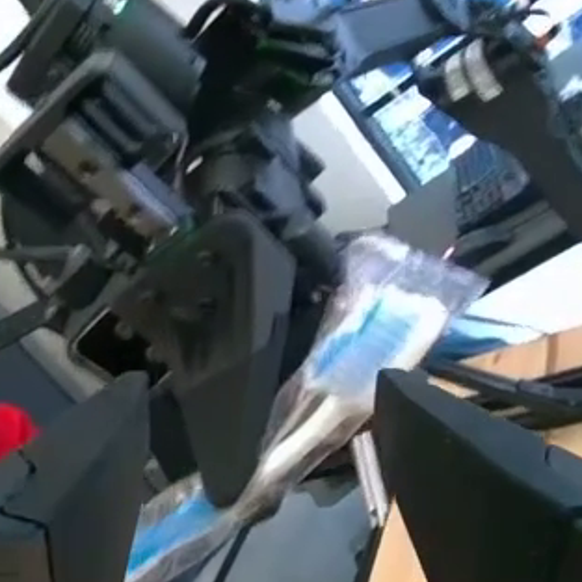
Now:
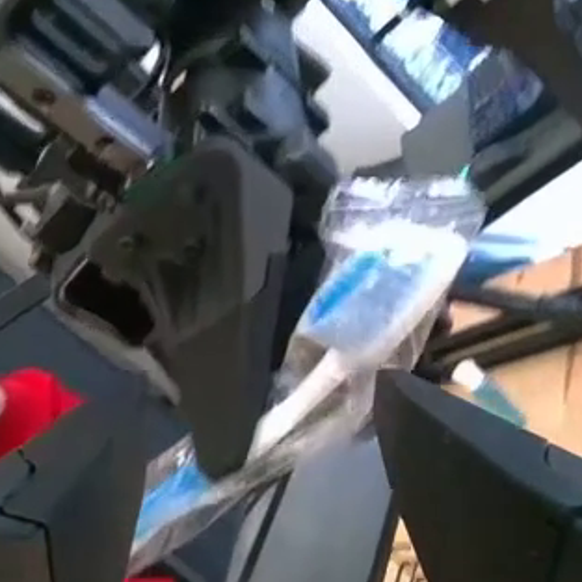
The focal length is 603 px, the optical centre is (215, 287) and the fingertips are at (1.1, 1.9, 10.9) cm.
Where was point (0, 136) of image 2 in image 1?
[41, 198]
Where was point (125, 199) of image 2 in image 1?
[148, 261]
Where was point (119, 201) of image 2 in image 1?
[142, 262]
